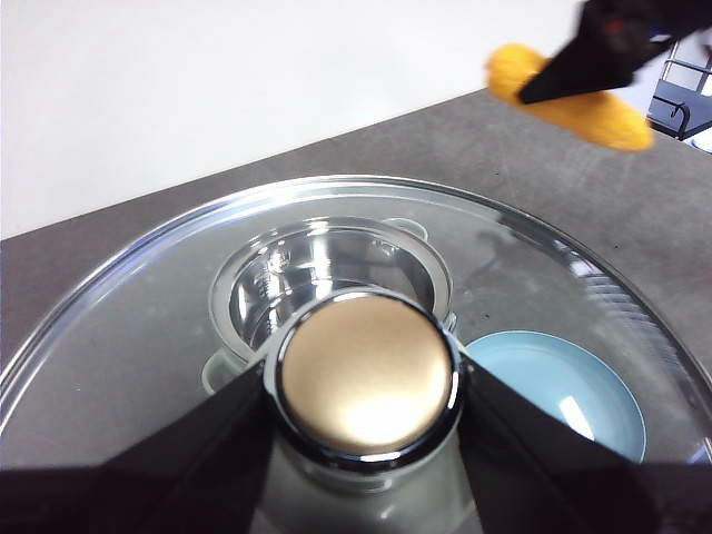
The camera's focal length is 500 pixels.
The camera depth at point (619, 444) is 49.5 cm.
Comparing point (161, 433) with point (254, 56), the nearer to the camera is point (161, 433).
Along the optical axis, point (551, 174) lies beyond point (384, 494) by 77.0 cm.
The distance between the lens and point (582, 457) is 8.0 cm.
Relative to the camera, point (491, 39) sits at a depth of 109.4 cm.
